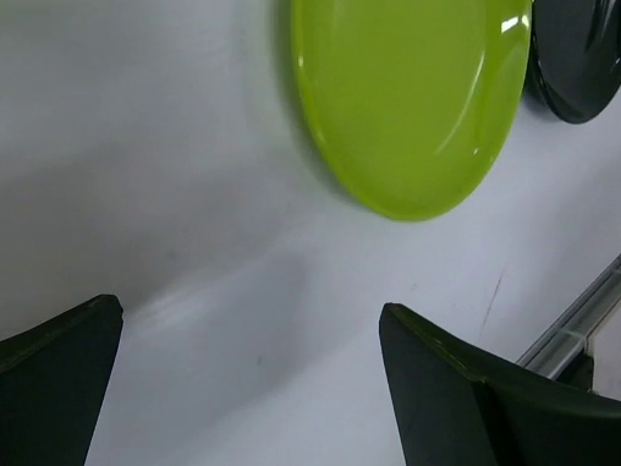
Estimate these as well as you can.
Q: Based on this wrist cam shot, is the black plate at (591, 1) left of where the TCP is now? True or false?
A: false
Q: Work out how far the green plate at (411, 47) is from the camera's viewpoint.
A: 0.208 meters
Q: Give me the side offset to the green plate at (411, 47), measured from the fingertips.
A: right by 0.068 meters
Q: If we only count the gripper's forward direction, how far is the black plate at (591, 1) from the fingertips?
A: 0.232 meters
